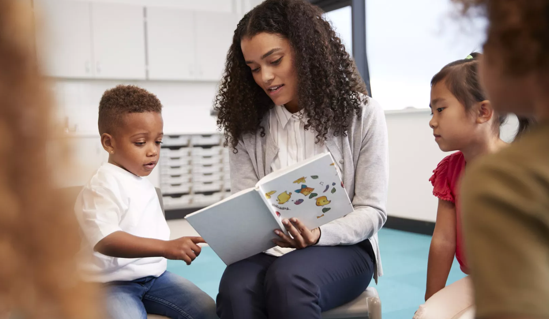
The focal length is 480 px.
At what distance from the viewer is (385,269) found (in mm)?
2751

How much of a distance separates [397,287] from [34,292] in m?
2.39

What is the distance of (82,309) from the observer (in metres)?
0.24

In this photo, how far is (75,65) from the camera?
4521mm

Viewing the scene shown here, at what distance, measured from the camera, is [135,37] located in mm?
4693

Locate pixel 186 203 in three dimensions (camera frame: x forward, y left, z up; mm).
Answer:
(4667, 857, -428)

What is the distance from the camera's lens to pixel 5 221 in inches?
8.6

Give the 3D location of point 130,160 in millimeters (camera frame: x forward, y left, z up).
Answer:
(1282, 384, -3)

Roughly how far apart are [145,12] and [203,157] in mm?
1535

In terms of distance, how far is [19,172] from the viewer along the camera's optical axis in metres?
0.22

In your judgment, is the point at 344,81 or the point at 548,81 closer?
the point at 548,81

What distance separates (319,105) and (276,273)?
0.52 m

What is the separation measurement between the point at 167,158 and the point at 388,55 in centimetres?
221

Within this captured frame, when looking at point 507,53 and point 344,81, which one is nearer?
point 507,53

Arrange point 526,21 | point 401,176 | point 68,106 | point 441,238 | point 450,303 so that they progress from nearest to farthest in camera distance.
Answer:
1. point 68,106
2. point 526,21
3. point 450,303
4. point 441,238
5. point 401,176

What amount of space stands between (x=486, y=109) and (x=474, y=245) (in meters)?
0.96

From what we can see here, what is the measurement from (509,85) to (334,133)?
3.11 feet

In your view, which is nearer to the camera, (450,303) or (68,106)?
(68,106)

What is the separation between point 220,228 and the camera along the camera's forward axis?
3.64 ft

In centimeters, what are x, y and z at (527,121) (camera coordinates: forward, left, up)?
(113, -60, 9)

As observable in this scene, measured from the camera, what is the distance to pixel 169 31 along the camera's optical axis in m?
4.82

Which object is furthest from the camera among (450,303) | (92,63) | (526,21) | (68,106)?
(92,63)

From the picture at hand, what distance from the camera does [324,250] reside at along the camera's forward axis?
3.92 ft
